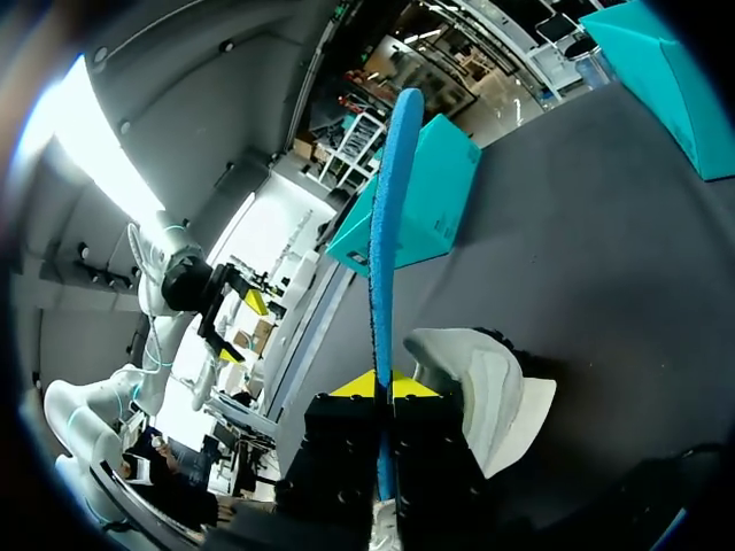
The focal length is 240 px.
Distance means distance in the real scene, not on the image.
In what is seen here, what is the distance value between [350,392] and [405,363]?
262mm

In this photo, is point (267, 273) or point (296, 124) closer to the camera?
point (267, 273)

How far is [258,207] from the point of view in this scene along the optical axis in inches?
168.73

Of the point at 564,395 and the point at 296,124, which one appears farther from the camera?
the point at 296,124

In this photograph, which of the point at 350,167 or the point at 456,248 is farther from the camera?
the point at 350,167

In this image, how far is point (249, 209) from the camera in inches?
165.64

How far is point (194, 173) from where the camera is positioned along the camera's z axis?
9.035 ft

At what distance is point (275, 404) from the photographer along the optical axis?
3.306 feet

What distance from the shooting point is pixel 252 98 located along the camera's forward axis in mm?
2593

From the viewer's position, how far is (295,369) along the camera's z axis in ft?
3.558

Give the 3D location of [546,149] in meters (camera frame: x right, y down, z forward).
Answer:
(0.261, -0.216, 0.285)

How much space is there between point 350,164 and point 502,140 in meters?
3.874

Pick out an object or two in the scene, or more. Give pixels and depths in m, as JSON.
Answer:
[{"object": "shoe", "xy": [488, 392], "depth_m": 0.116}]

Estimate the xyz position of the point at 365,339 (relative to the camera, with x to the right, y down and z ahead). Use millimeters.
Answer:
(-41, 117, 490)

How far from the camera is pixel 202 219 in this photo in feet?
11.832

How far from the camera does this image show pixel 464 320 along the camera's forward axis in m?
0.284

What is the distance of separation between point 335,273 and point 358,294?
0.605m

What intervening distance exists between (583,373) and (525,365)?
0.060m
